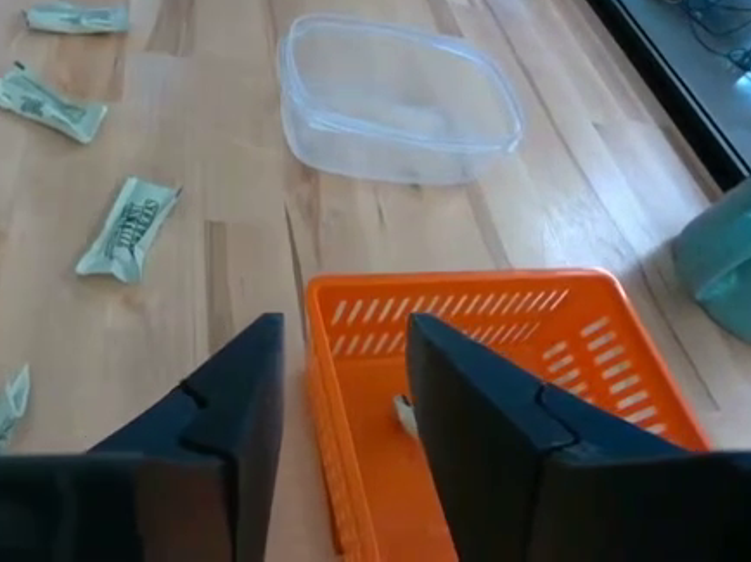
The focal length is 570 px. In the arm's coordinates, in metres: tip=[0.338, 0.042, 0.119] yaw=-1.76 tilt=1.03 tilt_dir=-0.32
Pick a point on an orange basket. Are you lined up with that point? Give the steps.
Orange basket: at (552, 317)
Going straight down, the gripper lands at: (257, 508)
Error right in the picture ≈ 0.136 m
Error up in the picture ≈ 0.088 m
Picture right, in the arm's axes = (cos(yaw), sin(yaw)) = (cos(-1.76), sin(-1.76)) = (-0.188, -0.982)
Picture up, in the arm's axes = (-sin(yaw), cos(yaw)) = (0.982, -0.188)
Move = error right * picture right + error up * picture up = 0.136 * (-0.188, -0.982) + 0.088 * (0.982, -0.188) = (0.061, -0.150) m
Goal = tip + move = (0.338, 0.042) + (0.061, -0.150) = (0.399, -0.108) m
Distance to move = sqrt(0.061^2 + (-0.150)^2) = 0.162 m
Lined up (within 0.02 m)? 0.162 >= 0.02, so no
